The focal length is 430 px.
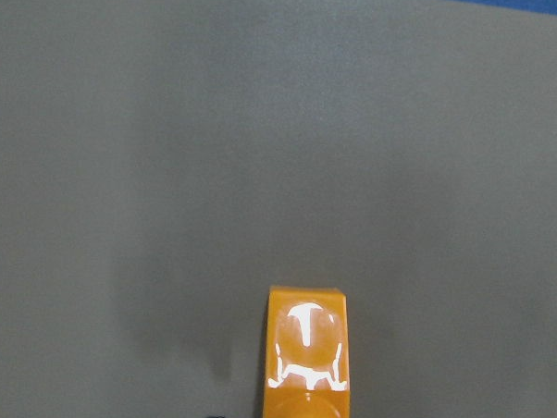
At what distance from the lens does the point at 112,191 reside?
19.4 cm

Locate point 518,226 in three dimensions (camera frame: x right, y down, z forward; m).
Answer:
(0.111, 0.008, 0.196)

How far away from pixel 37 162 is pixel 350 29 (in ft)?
0.51

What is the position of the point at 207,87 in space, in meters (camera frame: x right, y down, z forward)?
(-0.033, -0.056, 0.198)

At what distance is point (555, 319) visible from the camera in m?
0.19

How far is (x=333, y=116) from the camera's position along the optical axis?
198mm

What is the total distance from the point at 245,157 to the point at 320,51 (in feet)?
0.20

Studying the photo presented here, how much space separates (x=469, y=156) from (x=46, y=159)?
0.19 metres

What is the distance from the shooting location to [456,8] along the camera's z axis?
0.20 meters

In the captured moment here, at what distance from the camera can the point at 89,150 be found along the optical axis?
195mm

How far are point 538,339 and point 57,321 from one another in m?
0.22

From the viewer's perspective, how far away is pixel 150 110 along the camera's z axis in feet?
0.65

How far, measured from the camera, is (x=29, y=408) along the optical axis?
0.19m

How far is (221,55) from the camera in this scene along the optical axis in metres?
0.20

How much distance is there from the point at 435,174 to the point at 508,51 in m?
0.07

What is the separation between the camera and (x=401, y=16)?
20.1 centimetres

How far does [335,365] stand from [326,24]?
0.15 meters

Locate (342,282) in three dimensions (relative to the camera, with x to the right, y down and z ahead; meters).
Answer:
(0.029, 0.033, 0.193)
